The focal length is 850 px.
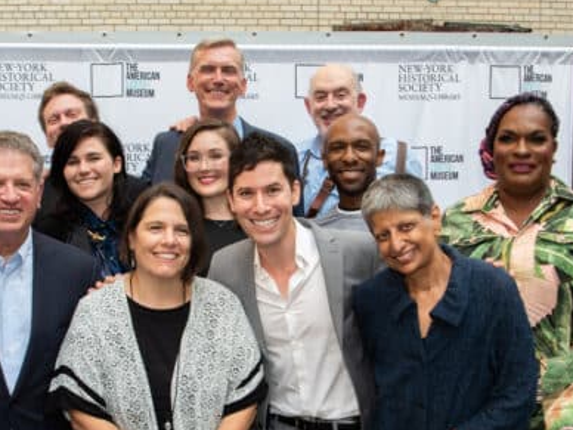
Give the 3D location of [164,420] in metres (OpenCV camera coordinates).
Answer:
(-0.38, 0.64, 2.60)

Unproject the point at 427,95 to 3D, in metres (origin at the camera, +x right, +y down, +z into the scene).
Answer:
(0.96, -0.81, 5.92)

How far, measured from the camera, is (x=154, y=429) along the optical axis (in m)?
2.58

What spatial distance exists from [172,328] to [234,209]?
47cm

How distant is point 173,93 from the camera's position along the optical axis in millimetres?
5892

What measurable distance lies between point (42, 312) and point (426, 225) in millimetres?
1283

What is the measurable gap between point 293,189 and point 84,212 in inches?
42.0

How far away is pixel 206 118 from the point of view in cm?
367

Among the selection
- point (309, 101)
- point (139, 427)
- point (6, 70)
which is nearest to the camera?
point (139, 427)

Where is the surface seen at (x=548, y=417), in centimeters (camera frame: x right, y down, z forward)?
(88, 68, 282)

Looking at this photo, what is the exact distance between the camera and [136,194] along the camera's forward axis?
3.73m

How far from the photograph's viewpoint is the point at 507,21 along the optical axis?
9.67 m

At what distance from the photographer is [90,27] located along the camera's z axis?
928 centimetres

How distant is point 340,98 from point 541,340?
1.92 meters

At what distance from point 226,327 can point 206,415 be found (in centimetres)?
29

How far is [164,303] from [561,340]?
52.3 inches

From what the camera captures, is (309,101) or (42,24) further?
(42,24)

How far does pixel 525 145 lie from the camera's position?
2.90 meters

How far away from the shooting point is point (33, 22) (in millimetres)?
9244

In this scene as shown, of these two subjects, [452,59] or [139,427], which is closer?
[139,427]

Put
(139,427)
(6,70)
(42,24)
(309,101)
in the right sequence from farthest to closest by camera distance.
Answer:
(42,24), (6,70), (309,101), (139,427)

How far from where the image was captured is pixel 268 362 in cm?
289

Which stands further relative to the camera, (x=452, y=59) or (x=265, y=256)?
(x=452, y=59)
